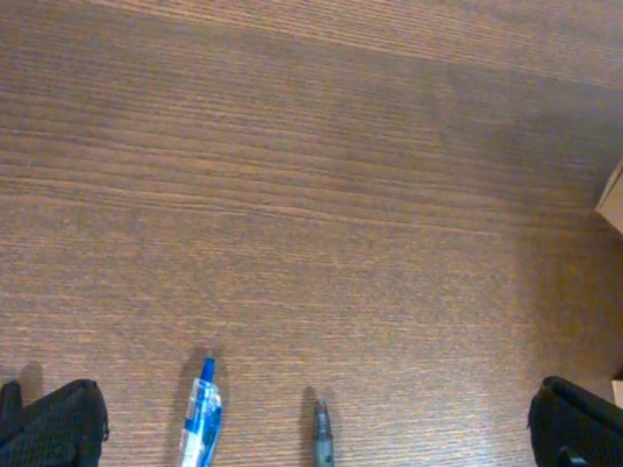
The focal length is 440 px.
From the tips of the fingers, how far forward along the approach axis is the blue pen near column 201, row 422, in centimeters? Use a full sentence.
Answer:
The forward offset of the blue pen near column 201, row 422 from the gripper's fingertips along the tool axis is 7.6 cm.
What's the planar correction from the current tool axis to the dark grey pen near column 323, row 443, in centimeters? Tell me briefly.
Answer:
Move 0.1 cm to the left and 11.0 cm down.
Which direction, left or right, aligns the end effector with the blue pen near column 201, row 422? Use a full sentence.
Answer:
The blue pen near column 201, row 422 lies to the gripper's left.
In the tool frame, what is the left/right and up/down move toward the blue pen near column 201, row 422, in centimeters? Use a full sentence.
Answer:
It's 5.6 cm to the left and 9.0 cm down in the gripper's frame.
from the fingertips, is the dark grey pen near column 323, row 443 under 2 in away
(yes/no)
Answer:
No.
